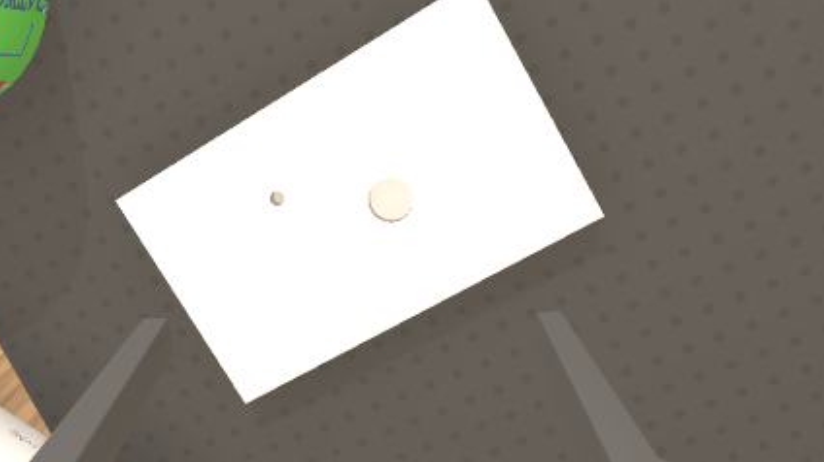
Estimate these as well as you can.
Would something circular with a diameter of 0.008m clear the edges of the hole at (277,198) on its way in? No.
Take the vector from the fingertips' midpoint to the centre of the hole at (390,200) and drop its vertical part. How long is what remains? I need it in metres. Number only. 0.016
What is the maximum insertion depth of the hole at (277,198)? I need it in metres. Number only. 0.006
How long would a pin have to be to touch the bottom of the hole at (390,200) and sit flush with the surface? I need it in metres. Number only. 0.006
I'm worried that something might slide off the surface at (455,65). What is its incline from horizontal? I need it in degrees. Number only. 0
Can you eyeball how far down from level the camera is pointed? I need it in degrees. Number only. 78
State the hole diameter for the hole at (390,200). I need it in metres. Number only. 0.016
